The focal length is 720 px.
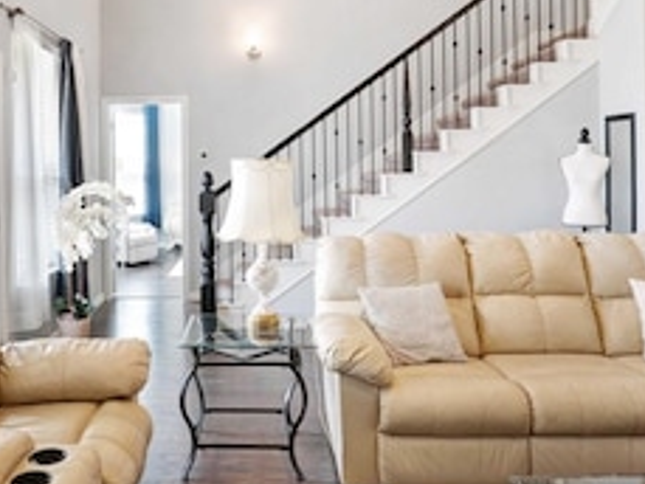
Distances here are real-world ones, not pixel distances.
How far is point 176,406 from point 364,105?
4156 millimetres

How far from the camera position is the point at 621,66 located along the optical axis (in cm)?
562

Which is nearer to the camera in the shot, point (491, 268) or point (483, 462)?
point (483, 462)

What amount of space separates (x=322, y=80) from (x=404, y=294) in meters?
4.41

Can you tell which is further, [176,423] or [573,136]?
[573,136]

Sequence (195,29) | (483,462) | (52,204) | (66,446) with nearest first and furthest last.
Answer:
1. (66,446)
2. (483,462)
3. (52,204)
4. (195,29)

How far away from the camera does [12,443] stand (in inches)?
76.1

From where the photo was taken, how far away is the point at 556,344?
11.7 feet

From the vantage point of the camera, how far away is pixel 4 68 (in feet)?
14.2

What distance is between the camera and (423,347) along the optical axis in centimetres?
329

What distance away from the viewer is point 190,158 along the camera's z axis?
7186 mm

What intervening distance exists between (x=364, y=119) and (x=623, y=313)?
160 inches

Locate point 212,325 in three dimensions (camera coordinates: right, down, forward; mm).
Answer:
(-572, 399, 3587)

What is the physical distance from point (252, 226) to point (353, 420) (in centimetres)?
91

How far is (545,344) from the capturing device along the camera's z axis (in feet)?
11.7

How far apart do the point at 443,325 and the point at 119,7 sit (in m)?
5.29

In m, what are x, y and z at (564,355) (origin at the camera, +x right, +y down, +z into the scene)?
(1.06, 0.49, 3.55)

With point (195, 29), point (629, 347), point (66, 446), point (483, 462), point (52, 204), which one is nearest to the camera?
point (66, 446)

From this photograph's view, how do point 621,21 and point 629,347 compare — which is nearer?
point 629,347

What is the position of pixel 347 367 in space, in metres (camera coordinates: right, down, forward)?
(0.07, 0.48, 2.93)

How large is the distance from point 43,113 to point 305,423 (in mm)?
3070

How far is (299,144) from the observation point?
719 cm

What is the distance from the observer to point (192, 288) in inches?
282
